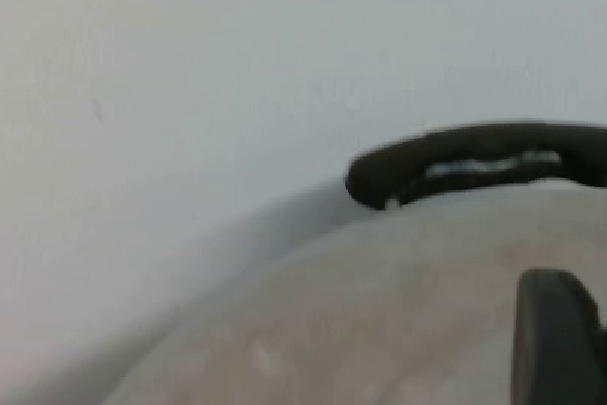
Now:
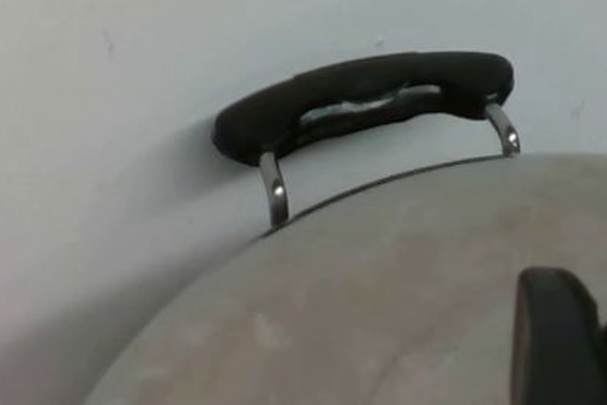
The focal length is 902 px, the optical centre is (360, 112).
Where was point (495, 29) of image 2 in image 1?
[464, 101]
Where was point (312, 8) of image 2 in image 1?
[291, 79]
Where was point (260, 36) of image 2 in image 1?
[241, 106]
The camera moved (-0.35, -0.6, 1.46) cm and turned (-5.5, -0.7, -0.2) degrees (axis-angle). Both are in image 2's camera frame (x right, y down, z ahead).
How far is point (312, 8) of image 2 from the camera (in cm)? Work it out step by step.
Match in image 1: (291, 79)
Lens distortion: small
Without the rotation = (291, 79) rotated by (5.5, 0.7, 0.2) degrees = (302, -8)
Disparity in y = -8 − 8 = -16 px
Pixels from centre = -8 − 112 = -120 px
Depth = (focal length × move down − pixels from centre × move ahead) / disparity = (902 × (-0.6) − (-120) × 1.46) / (-16) = (-541.2 − (-175.2)) / (-16) = -366 / (-16) = 22.9 cm
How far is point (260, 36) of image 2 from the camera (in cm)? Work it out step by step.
Match in image 1: (241, 106)
Lens distortion: small
Without the rotation = (241, 106) rotated by (5.5, 0.7, 0.2) degrees = (252, 19)
Disparity in y = 19 − 36 = -17 px
Pixels from centre = 19 − 112 = -93 px
Depth = (focal length × move down − pixels from centre × move ahead) / disparity = (902 × (-0.6) − (-93) × 1.46) / (-17) = (-541.2 − (-135.78)) / (-17) = -405.42 / (-17) = 23.8 cm
